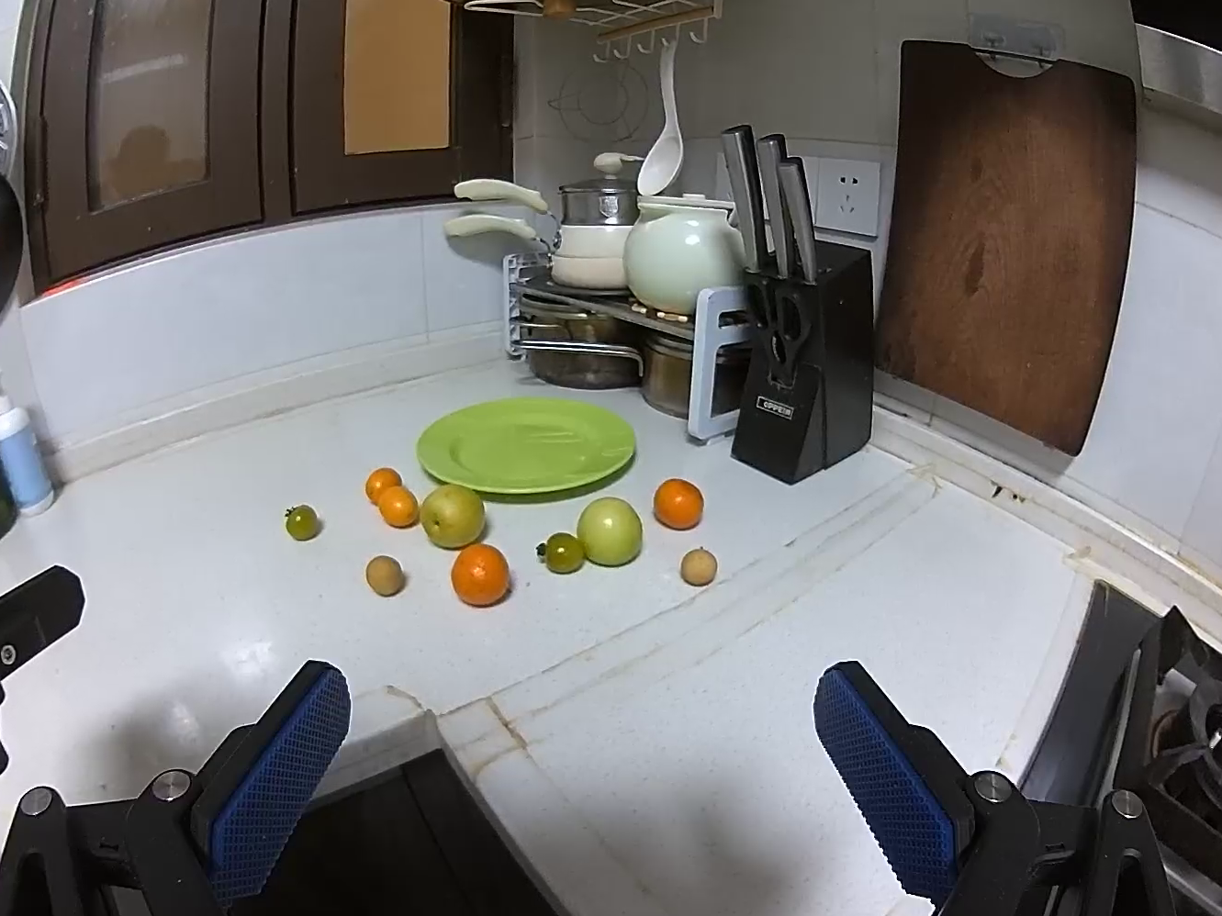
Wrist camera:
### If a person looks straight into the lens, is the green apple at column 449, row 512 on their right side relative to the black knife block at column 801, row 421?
yes

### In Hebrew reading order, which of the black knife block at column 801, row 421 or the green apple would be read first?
the black knife block

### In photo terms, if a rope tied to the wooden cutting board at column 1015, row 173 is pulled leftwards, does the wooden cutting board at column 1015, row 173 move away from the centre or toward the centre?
toward the centre

